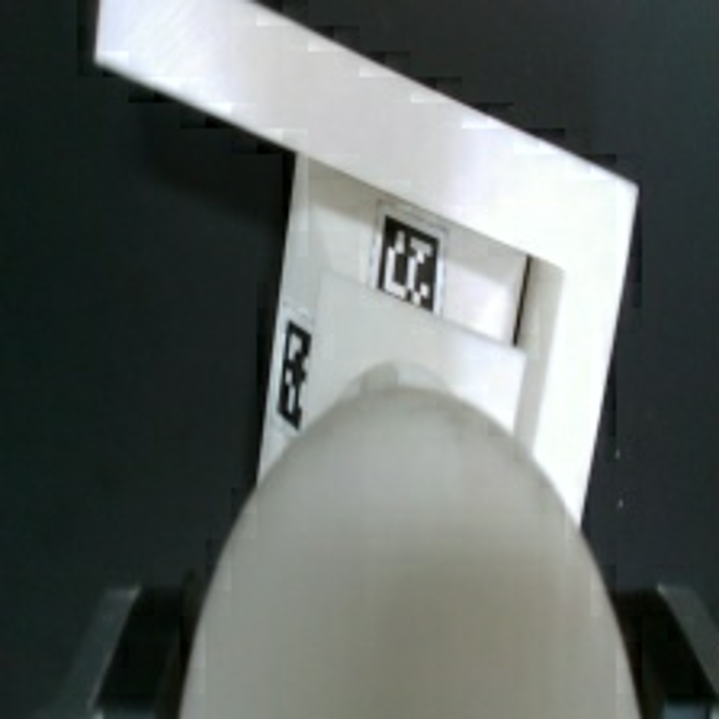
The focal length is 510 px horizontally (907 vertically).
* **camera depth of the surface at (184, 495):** 7.9 inches.
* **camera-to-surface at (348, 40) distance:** 7.3 inches.
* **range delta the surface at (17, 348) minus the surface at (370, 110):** 1.3 inches.
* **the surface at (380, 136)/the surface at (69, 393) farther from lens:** The surface at (69, 393).
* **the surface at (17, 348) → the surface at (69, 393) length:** 0.8 inches.
